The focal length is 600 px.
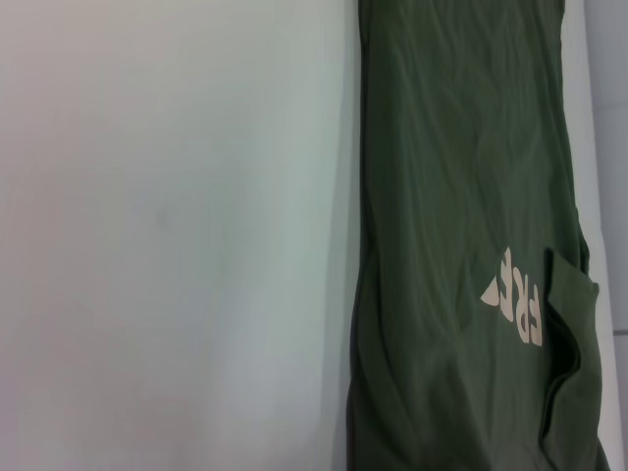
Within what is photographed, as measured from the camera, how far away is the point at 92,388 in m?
0.114

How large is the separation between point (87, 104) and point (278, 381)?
0.087 m

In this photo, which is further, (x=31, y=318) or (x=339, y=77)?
(x=339, y=77)

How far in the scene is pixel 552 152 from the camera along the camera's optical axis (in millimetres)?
542

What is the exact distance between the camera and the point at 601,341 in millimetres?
729

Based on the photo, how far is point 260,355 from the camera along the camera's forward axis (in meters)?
0.159

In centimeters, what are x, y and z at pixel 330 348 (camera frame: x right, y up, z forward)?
(0.7, -3.5, 19.0)

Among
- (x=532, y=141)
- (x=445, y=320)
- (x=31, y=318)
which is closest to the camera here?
(x=31, y=318)

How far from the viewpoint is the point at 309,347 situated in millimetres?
179

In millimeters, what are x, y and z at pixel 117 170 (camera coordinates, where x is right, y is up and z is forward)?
(-40, 15, 126)

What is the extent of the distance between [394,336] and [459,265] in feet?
0.336

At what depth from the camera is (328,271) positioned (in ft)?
0.637

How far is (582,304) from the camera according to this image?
1.634ft

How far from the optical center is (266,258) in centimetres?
16.6

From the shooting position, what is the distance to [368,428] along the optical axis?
202 mm

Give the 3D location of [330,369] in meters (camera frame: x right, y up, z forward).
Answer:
(0.007, -0.041, 0.188)

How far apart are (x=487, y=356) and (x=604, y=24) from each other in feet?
3.026

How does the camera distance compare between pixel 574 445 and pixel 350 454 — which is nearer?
pixel 350 454

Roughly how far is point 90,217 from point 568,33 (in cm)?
83.3

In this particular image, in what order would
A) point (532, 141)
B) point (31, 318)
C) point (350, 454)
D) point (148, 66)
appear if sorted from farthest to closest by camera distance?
1. point (532, 141)
2. point (350, 454)
3. point (148, 66)
4. point (31, 318)

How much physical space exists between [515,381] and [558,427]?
0.086 m

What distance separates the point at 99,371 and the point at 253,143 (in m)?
0.078

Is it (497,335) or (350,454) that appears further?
(497,335)
